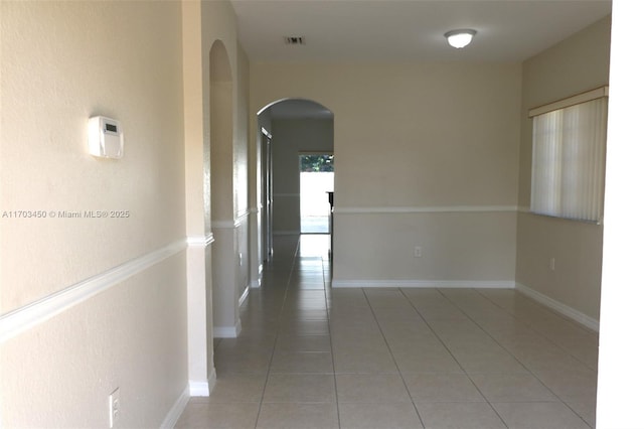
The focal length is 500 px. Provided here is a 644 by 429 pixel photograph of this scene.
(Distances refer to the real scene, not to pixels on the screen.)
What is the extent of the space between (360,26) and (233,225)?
6.63ft

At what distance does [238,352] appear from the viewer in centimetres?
363

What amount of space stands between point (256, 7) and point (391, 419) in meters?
3.04

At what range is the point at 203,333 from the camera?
2.85 meters

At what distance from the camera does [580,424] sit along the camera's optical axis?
8.42 ft

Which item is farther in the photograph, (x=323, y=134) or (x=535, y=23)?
(x=323, y=134)

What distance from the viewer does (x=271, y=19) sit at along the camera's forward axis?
4141 mm

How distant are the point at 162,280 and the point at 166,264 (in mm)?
88

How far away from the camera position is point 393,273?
588 centimetres

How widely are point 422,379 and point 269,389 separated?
0.96 metres

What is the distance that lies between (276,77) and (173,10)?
10.6 ft

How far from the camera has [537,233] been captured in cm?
527

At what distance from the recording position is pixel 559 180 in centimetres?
474

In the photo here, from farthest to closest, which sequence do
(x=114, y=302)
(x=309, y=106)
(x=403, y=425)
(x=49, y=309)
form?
(x=309, y=106) → (x=403, y=425) → (x=114, y=302) → (x=49, y=309)

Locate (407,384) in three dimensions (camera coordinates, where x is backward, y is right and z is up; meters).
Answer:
(-3.08, 0.52, -1.04)

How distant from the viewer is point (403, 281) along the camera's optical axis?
5.88 metres

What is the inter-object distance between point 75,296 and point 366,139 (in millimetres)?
4565

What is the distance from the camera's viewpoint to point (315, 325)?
4320 mm

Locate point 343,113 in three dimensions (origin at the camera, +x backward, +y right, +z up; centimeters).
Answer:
(-571, 25, 115)

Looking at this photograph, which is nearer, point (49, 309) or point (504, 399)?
point (49, 309)

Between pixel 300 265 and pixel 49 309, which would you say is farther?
pixel 300 265

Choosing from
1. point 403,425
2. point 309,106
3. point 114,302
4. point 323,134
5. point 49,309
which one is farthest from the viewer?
point 323,134

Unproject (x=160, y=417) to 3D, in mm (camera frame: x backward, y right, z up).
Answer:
(-2355, -755, -948)
